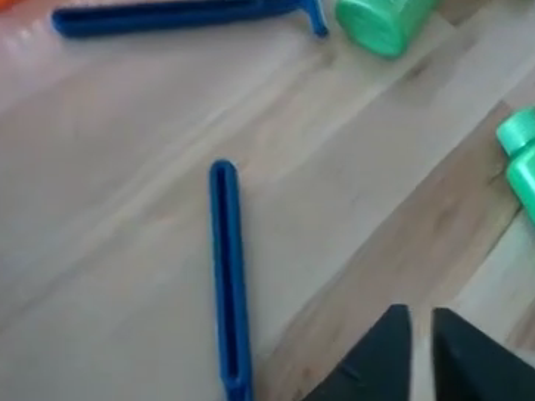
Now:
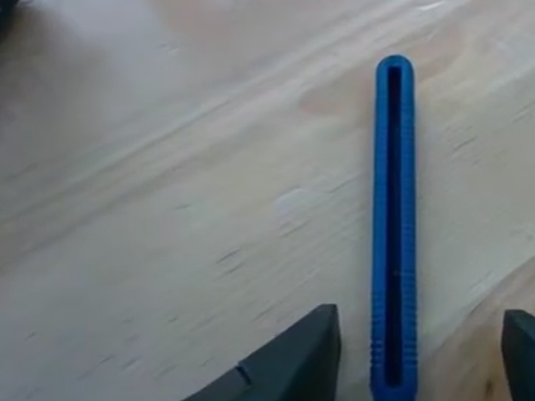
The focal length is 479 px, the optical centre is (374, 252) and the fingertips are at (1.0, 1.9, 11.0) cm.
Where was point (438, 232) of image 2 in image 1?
[260, 279]
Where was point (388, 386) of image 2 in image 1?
[230, 377]
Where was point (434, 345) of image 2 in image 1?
[268, 353]
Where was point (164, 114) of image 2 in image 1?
[43, 235]
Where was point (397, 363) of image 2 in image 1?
[235, 363]
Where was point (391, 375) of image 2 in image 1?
[232, 370]
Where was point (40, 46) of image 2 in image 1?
out of view
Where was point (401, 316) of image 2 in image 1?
[236, 333]
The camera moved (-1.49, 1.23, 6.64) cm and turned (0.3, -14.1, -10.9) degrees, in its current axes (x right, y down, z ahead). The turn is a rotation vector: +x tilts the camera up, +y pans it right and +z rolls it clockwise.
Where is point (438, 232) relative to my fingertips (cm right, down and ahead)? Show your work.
Match in image 1: (260, 279)
Lens distortion: small
With the camera's turn undone = (260, 279) rotated by (-0.3, 14.1, 10.9) degrees = (376, 270)
Parallax in x = 376 - 438 = -62 px
Pixels from centre = 376 - 374 = 2 px
Depth = (focal length * move right - pixels from centre * move ahead) / parallax = (479 * (-1.49) - 2 * 6.64) / (-62) = (-713.71 - 13.28) / (-62) = -726.99 / (-62) = 11.7 cm
Right of the camera = (x - centre x) * depth / focal length = (438 - 374) * 11.7 / 479 = 1.6 cm
Down from the camera = (y - centre y) * depth / focal length = (232 - 252) * 11.7 / 479 = -0.5 cm
Offset = (right, down, depth) - fingertips = (1.6, -0.5, 11.7) - (1.0, 1.9, 11.0) = (0.6, -2.4, 0.7) cm
If I closed now, would that point be between the fingertips? no
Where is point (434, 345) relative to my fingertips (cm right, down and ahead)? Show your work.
Match in image 1: (268, 353)
Lens distortion: small
With the camera's turn undone = (268, 353) rotated by (-0.3, 14.1, 10.9) degrees = (370, 343)
Parallax in x = 370 - 434 = -64 px
Pixels from centre = 370 - 374 = -4 px
Depth = (focal length * move right - pixels from centre * move ahead) / parallax = (479 * (-1.49) - (-4) * 6.64) / (-64) = (-713.71 - (-26.56)) / (-64) = -687.15 / (-64) = 10.7 cm
Right of the camera = (x - centre x) * depth / focal length = (434 - 374) * 10.7 / 479 = 1.3 cm
Down from the camera = (y - centre y) * depth / focal length = (345 - 252) * 10.7 / 479 = 2.1 cm
Offset = (right, down, depth) - fingertips = (1.3, 2.1, 10.7) - (1.0, 1.9, 11.0) = (0.3, 0.2, -0.3) cm
If I closed now, would that point be between the fingertips? yes
